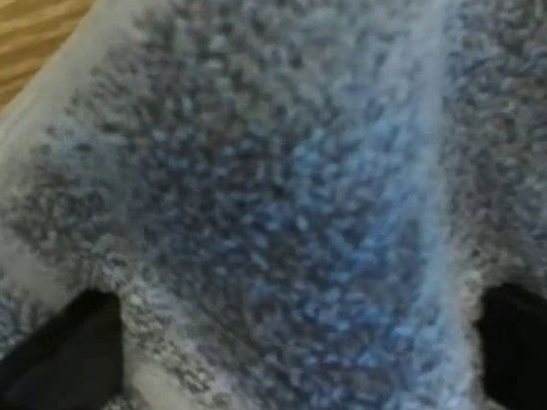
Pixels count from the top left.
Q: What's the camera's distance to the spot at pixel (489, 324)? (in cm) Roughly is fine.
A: 16 centimeters
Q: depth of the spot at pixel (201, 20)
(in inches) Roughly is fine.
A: 5 inches
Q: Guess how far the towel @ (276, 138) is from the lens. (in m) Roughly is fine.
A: 0.14 meters
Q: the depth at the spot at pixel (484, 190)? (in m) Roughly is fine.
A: 0.15 meters
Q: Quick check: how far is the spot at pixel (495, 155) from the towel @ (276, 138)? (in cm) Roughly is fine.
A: 5 centimeters
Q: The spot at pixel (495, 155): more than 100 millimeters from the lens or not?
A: yes
